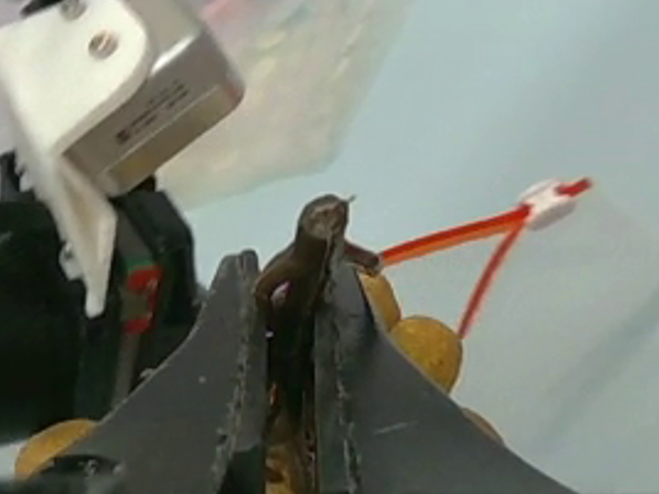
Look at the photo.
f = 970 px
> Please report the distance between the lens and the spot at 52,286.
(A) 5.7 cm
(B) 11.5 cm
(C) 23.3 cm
C
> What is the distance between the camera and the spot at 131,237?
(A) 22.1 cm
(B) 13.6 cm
A
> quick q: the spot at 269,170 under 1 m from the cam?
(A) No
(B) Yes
B
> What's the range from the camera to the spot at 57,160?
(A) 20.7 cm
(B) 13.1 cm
A
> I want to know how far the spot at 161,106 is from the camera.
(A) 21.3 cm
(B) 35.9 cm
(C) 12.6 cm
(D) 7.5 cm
A
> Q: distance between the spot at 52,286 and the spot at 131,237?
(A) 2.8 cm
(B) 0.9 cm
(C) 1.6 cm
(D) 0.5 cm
A
